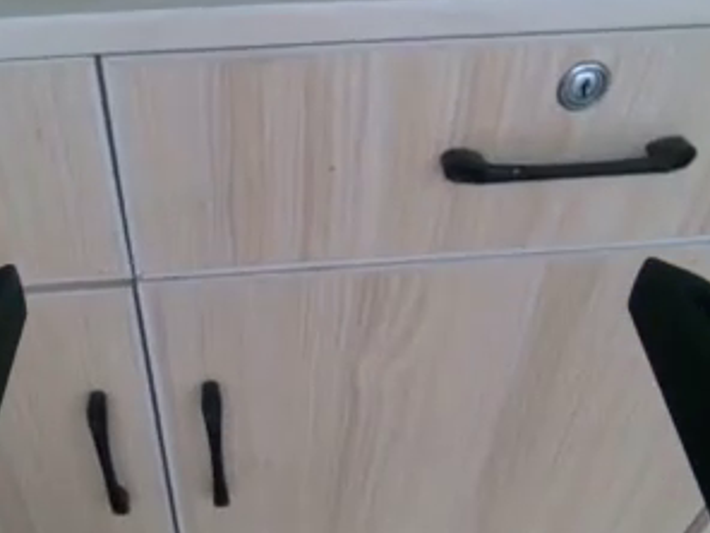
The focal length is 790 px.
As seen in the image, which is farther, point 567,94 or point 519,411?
point 519,411

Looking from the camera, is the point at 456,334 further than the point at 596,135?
Yes

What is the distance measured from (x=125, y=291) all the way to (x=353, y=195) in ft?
0.475

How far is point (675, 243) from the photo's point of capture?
52.5 centimetres

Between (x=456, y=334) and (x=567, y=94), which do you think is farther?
(x=456, y=334)

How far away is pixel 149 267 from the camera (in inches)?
17.42

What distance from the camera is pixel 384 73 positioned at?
382 mm

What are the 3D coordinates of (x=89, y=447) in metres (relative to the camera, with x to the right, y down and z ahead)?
(-0.195, 0.133, 0.552)

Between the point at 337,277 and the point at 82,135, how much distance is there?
0.577 feet

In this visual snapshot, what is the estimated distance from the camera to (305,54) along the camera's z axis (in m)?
0.365

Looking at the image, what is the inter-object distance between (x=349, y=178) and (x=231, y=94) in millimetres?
84

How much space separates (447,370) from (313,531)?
23.7 centimetres

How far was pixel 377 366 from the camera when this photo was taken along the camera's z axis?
0.556 metres

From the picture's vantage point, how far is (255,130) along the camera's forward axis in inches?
15.35

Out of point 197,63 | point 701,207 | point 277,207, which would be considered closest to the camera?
point 197,63

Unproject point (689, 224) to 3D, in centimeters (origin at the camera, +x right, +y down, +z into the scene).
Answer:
(20.7, -2.5, 51.6)

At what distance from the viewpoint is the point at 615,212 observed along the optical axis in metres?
0.490

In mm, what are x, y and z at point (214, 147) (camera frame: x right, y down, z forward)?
(-71, -59, 392)

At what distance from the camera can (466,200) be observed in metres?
0.454

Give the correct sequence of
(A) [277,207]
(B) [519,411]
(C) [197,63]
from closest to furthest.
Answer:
(C) [197,63] → (A) [277,207] → (B) [519,411]

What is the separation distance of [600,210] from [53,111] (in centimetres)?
31.4

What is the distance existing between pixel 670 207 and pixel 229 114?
28.1cm

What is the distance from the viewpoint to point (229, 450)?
591 mm
